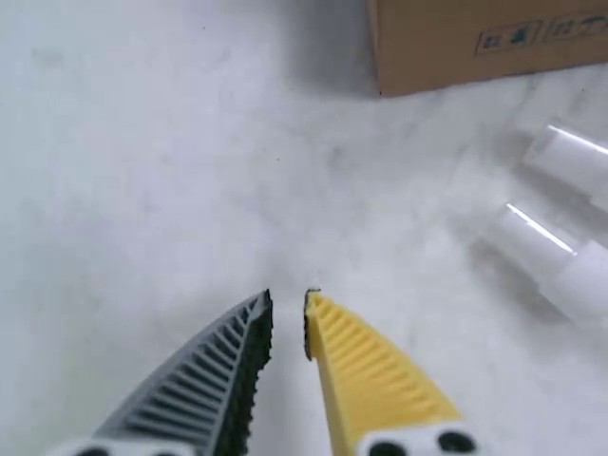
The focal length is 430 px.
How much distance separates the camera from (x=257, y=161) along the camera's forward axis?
8.24 inches

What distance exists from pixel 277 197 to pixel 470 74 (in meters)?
0.101

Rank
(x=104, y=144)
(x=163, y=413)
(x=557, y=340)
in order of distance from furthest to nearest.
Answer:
(x=104, y=144) → (x=557, y=340) → (x=163, y=413)

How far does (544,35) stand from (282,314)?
15.3 cm

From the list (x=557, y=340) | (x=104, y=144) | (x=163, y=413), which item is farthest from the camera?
(x=104, y=144)

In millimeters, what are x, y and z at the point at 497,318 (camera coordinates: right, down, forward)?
(74, 35, 167)

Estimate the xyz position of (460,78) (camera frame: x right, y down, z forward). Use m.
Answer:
(0.068, -0.067, 0.191)

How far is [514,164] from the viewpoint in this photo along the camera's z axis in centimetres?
18.2

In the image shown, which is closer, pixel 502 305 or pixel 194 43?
pixel 502 305

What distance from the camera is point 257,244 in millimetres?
197

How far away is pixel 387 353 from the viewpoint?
9.9cm

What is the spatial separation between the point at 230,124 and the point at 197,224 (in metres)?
0.054

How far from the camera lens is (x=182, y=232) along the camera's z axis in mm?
208

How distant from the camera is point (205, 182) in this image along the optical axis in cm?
21.3

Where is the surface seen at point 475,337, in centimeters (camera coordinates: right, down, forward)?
(6.6, 4.2, 16.7)

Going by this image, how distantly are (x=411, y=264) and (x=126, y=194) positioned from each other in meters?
0.147

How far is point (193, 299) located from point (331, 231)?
0.071 meters

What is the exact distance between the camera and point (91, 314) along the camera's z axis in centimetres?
20.7

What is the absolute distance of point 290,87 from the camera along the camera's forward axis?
21.7cm

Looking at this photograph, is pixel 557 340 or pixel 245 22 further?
pixel 245 22

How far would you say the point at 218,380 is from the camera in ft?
0.310

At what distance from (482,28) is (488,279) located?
96 millimetres
